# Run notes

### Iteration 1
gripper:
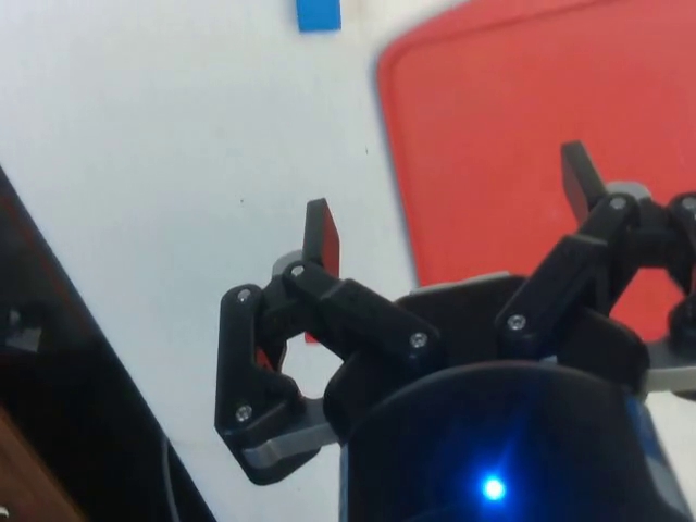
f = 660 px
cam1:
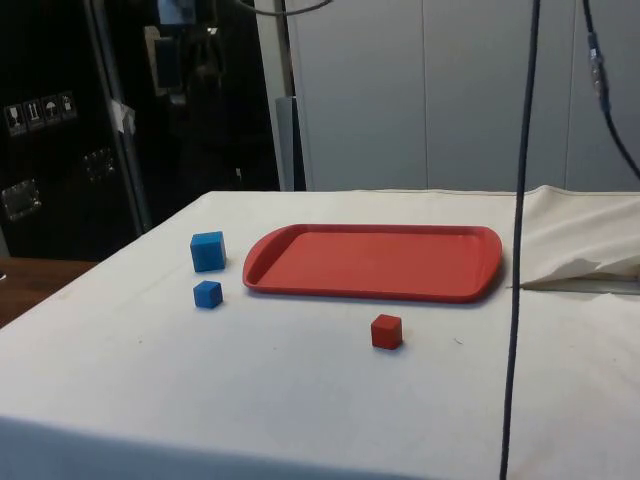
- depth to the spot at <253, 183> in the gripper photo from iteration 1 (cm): 54.7

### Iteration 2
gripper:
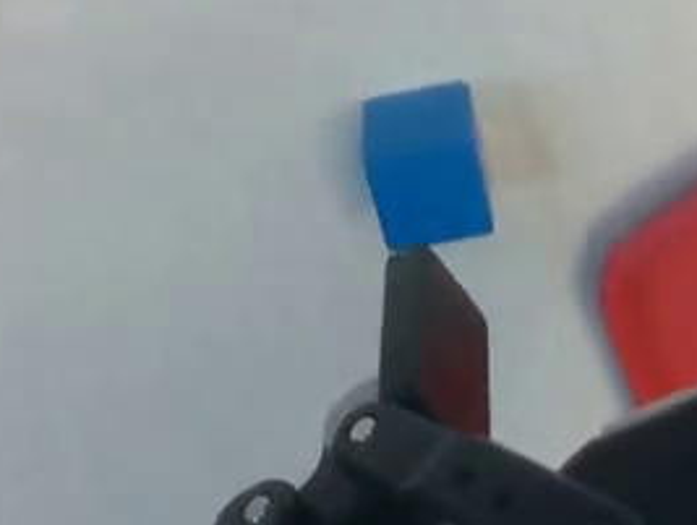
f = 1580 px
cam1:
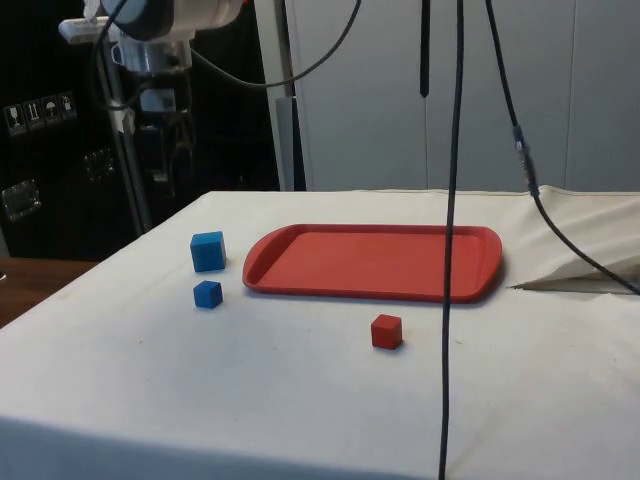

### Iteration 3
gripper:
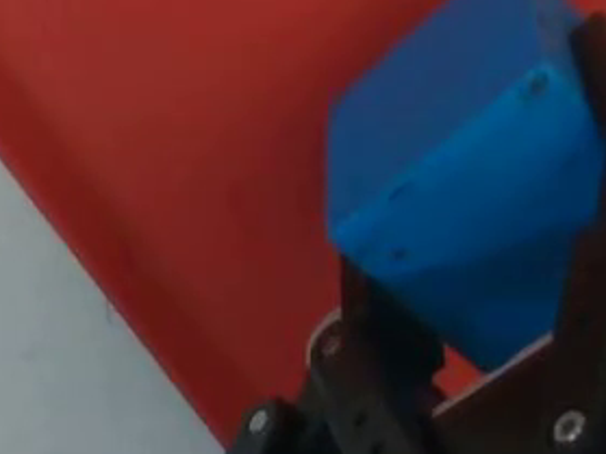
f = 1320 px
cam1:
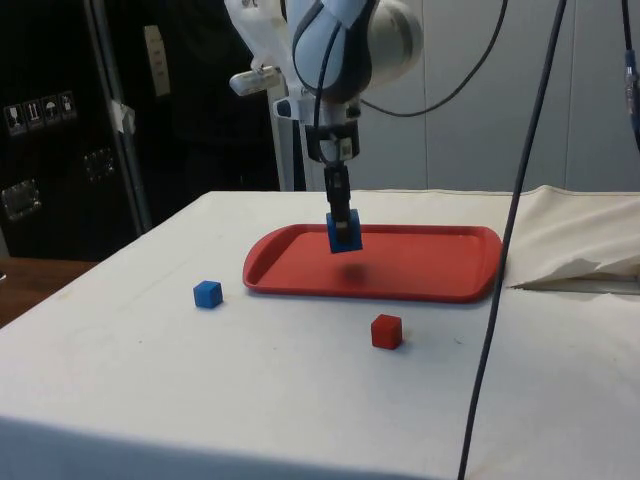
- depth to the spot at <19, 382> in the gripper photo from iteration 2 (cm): 48.1
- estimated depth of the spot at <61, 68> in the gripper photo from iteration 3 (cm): 30.6
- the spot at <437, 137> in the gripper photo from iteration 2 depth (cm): 39.7
